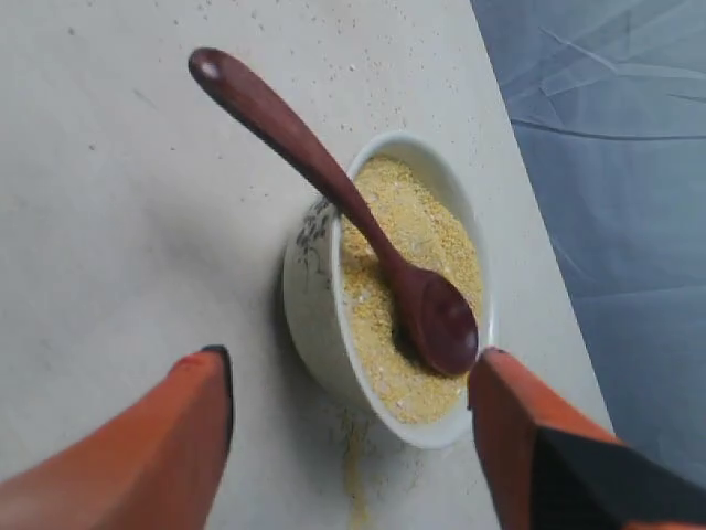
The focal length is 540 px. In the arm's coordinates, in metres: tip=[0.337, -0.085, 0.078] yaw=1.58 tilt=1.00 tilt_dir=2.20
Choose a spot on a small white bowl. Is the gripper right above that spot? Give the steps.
Small white bowl: at (312, 278)
Where the gripper would land: (131, 365)
Error right in the image ~ 0.040 m
Error up in the image ~ 0.028 m
Image right, in the arm's axes = (cos(yaw), sin(yaw)) = (cos(1.58), sin(1.58)) = (-0.009, 1.000)
Image up, in the arm's axes = (-sin(yaw), cos(yaw)) = (-1.000, -0.009)
Move = error right * image right + error up * image up = 0.040 * (-0.009, 1.000) + 0.028 * (-1.000, -0.009) = (-0.028, 0.040) m
New position = tip + move = (0.337, -0.085) + (-0.028, 0.040) = (0.309, -0.045) m
Distance to move = sqrt((-0.028)**2 + 0.040**2) = 0.049 m
Lined up (within 0.02 m)? 0.049 >= 0.02, so no
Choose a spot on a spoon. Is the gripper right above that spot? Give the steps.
Spoon: at (437, 319)
Where the gripper would land: (131, 365)
Error right in the image ~ 0.104 m
Error up in the image ~ 0.015 m
Image right, in the arm's axes = (cos(yaw), sin(yaw)) = (cos(1.58), sin(1.58)) = (-0.009, 1.000)
Image up, in the arm's axes = (-sin(yaw), cos(yaw)) = (-1.000, -0.009)
Move = error right * image right + error up * image up = 0.104 * (-0.009, 1.000) + 0.015 * (-1.000, -0.009) = (-0.016, 0.104) m
New position = tip + move = (0.337, -0.085) + (-0.016, 0.104) = (0.321, 0.019) m
Distance to move = sqrt((-0.016)**2 + 0.104**2) = 0.105 m
Lined up (within 0.02 m)? 0.105 >= 0.02, so no
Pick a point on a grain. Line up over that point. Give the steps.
Grain: at (420, 226)
Where the gripper would land: (131, 365)
Error right in the image ~ 0.110 m
Error up in the image ~ 0.056 m
Image right, in the arm's axes = (cos(yaw), sin(yaw)) = (cos(1.58), sin(1.58)) = (-0.009, 1.000)
Image up, in the arm's axes = (-sin(yaw), cos(yaw)) = (-1.000, -0.009)
Move = error right * image right + error up * image up = 0.110 * (-0.009, 1.000) + 0.056 * (-1.000, -0.009) = (-0.057, 0.109) m
New position = tip + move = (0.337, -0.085) + (-0.057, 0.109) = (0.280, 0.024) m
Distance to move = sqrt((-0.057)**2 + 0.109**2) = 0.123 m
Lined up before the move (within 0.02 m)? 0.123 >= 0.02, so no
